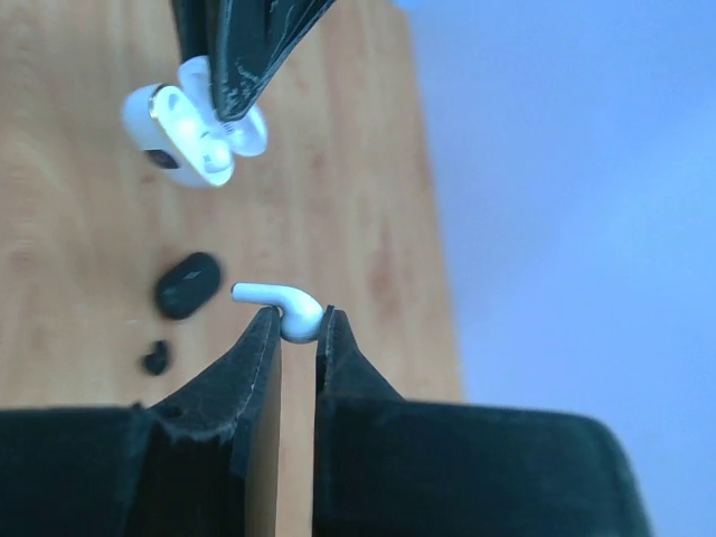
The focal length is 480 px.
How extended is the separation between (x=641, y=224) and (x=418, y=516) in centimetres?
61.3

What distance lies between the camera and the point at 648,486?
55.3 cm

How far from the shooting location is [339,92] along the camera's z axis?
59.1 centimetres

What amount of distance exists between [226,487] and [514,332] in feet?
2.09

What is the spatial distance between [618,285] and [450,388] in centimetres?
24.0

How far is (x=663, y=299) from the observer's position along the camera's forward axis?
544 millimetres

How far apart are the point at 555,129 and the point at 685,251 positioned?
201 millimetres

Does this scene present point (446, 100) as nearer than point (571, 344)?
No

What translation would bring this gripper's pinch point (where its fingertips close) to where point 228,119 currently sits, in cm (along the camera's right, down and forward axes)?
(-3.5, -8.0, 4.9)

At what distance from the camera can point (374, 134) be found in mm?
630

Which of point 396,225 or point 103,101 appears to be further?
point 396,225

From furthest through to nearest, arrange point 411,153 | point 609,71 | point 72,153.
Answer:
point 411,153
point 609,71
point 72,153

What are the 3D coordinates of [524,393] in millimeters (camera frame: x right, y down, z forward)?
(212, 161, 639)

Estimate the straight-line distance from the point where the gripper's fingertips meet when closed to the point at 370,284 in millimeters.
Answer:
424

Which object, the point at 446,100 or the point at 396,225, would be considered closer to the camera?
the point at 396,225

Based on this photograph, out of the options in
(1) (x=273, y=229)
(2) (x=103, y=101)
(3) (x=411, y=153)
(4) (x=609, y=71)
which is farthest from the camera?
(3) (x=411, y=153)

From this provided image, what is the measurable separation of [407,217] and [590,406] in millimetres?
317

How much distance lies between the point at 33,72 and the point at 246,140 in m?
0.23

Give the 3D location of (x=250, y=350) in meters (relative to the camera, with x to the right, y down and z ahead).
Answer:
(-0.024, 0.018, 0.105)

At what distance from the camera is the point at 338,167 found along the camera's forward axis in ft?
1.85

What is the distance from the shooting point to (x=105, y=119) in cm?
35.9

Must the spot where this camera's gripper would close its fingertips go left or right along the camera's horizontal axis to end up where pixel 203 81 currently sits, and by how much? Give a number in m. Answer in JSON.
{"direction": "left", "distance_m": 0.046}

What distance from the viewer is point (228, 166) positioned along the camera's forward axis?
215 millimetres

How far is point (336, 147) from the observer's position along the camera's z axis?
56.7 centimetres

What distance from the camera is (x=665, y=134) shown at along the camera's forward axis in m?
0.54

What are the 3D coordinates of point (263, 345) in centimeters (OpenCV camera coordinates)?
(-2.2, 1.8, 10.9)

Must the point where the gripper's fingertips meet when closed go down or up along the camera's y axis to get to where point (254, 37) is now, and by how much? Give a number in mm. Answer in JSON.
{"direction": "up", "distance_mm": 110}
